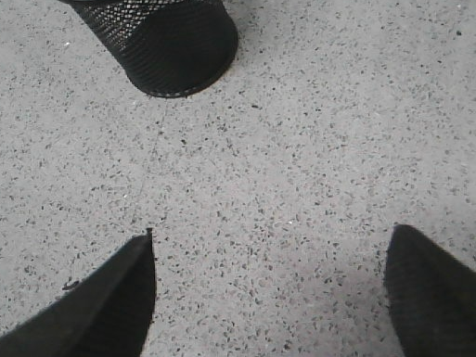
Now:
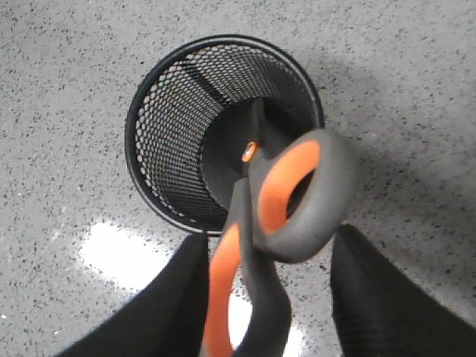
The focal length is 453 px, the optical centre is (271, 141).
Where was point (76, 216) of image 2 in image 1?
[14, 142]
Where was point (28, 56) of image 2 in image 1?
out of view
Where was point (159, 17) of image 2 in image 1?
out of view
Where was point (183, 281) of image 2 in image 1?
on the gripper
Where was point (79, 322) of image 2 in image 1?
[24, 230]
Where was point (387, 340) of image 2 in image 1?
on the gripper
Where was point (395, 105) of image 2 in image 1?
out of view
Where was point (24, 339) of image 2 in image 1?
out of view
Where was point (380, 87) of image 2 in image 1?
out of view
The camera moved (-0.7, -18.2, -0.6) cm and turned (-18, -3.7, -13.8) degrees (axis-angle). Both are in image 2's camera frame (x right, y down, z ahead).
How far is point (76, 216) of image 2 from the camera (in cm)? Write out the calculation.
Same point in image 1: (14, 142)
Lens distortion: small
Without the rotation = (14, 142) rotated by (18, 3.7, 13.8) degrees = (60, -63)
Shift in y = -63 - 216 = -279 px
Pixels from centre = -63 - 141 = -204 px
Depth = (focal length · move down - pixels from centre · move ahead) / shift = (453 · (-18.2) - (-204) · (-0.6)) / (-279) = (-8244.6 - 122.4) / (-279) = -8367 / (-279) = 30.0 cm
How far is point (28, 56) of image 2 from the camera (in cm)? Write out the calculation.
Same point in image 1: out of view, so can't triangulate
Depth by eye ≈ 33.0 cm
